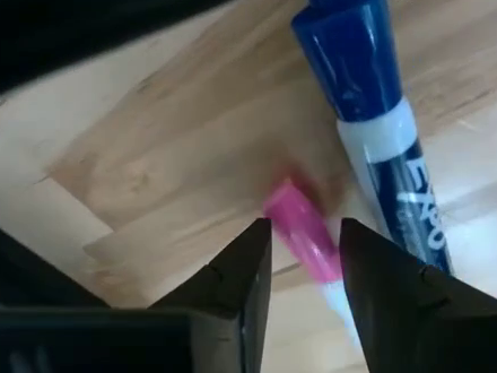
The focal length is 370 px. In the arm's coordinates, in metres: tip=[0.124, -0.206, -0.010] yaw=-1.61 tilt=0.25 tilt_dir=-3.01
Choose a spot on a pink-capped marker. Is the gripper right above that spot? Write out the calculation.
Pink-capped marker: at (299, 232)
Spot straight below the gripper: (308, 237)
Gap right in the image ≈ -0.003 m
Gap up in the image ≈ 0.005 m
Image right, in the arm's axes = (cos(yaw), sin(yaw)) = (cos(-1.61), sin(-1.61)) = (-0.039, -0.999)
Image up, in the arm's axes = (-sin(yaw), cos(yaw)) = (0.999, -0.039)
Move = gap right × image right + gap up × image up = -0.003 × (-0.039, -0.999) + 0.005 × (0.999, -0.039) = (0.005, 0.003) m
Goal = tip + move = (0.124, -0.206) + (0.005, 0.003) = (0.129, -0.203) m
Distance to move = √(0.005² + 0.003²) = 0.006 m
Lined up (within 0.02 m)? 0.006 < 0.02, so yes
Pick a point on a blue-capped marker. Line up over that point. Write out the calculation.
Blue-capped marker: at (374, 136)
Spot straight below the gripper: (308, 237)
Gap right in the image ≈ 0.010 m
Gap up in the image ≈ 0.041 m
Image right, in the arm's axes = (cos(yaw), sin(yaw)) = (cos(-1.61), sin(-1.61)) = (-0.039, -0.999)
Image up, in the arm's axes = (-sin(yaw), cos(yaw)) = (0.999, -0.039)
Move = gap right × image right + gap up × image up = 0.010 × (-0.039, -0.999) + 0.041 × (0.999, -0.039) = (0.041, -0.012) m
Goal = tip + move = (0.124, -0.206) + (0.041, -0.012) = (0.165, -0.218) m
Distance to move = √(0.041² + (-0.012)²) = 0.043 m
Lined up before the move (within 0.02 m)? 0.043 ≥ 0.02, so no
